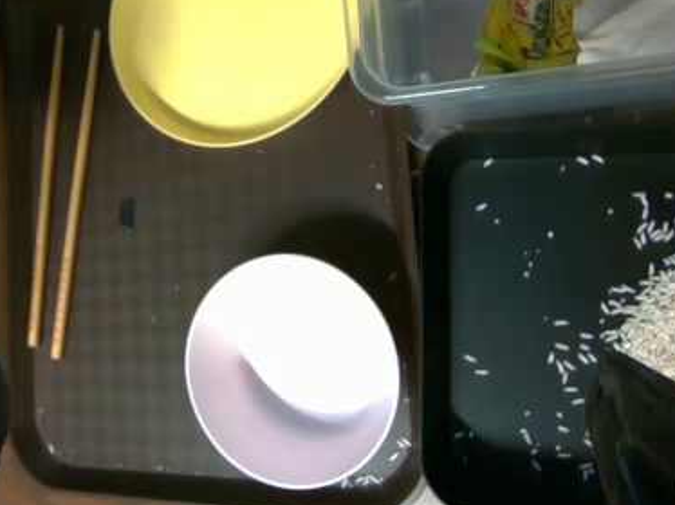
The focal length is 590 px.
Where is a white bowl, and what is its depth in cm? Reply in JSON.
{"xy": [289, 359], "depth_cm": 34.9}
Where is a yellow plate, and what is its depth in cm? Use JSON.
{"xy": [226, 27], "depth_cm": 38.9}
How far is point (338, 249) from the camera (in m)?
0.349
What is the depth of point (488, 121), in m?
0.318
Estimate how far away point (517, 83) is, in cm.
23.5
